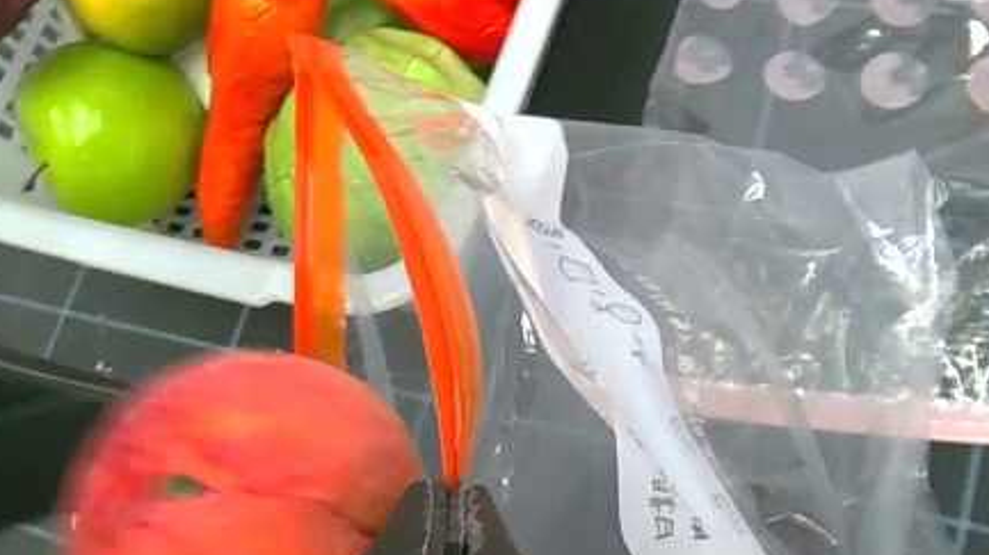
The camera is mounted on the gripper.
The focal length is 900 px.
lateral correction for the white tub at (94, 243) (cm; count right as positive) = -13.4
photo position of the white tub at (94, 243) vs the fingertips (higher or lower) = higher
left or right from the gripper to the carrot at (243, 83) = left
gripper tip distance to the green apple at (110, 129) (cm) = 28.4
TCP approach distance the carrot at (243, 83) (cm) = 23.1
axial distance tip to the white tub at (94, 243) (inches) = 6.8
